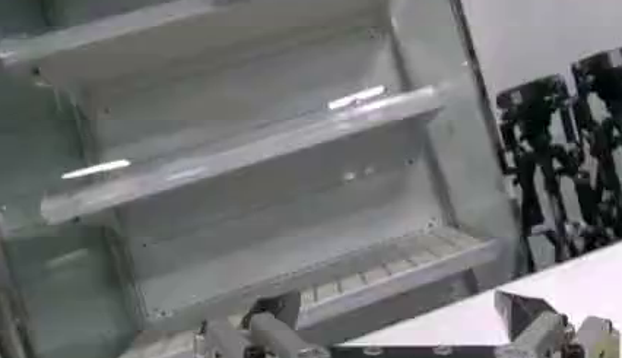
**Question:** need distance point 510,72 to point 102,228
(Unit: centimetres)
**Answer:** about 136 cm

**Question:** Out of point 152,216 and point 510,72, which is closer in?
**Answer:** point 152,216

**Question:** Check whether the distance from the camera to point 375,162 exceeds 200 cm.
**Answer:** no

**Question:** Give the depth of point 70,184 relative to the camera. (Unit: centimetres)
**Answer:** about 125 cm

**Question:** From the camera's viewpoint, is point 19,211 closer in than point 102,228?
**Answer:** yes

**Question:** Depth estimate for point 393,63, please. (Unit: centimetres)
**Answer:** about 142 cm

